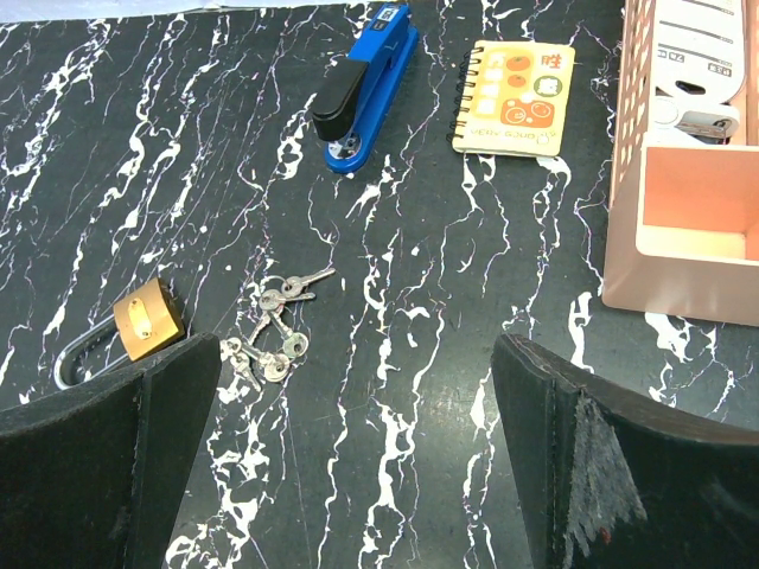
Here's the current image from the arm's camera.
The blue stapler: which way does the yellow notepad have to move to get there, right or left?
Left
To reach the small silver key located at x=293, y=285, which vertical direction in the picture must the blue stapler travel?
Down
Does the yellow notepad measure over 0.03 m across? Reply YES or NO.
YES
Along the horizontal axis of the image, is the small silver key left or right of the brass padlock?
Right
